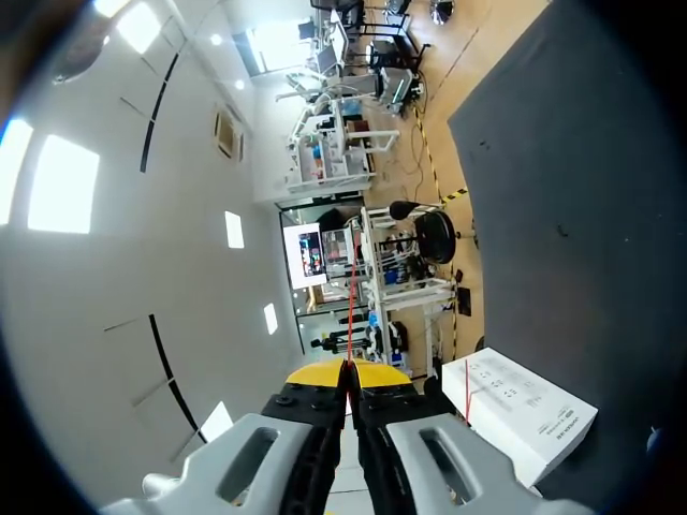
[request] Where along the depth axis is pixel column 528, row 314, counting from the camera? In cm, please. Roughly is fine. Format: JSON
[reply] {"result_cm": 26}
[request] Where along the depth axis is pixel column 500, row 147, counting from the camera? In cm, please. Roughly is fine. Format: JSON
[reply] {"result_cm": 25}
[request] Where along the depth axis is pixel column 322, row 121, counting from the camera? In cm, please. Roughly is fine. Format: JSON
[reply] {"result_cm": 433}
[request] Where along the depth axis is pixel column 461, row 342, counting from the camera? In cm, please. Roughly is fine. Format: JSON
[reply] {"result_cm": 186}
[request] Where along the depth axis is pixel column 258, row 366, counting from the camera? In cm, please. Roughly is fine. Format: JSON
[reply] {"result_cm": 345}
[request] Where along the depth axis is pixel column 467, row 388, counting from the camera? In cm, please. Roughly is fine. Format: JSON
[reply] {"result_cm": 26}
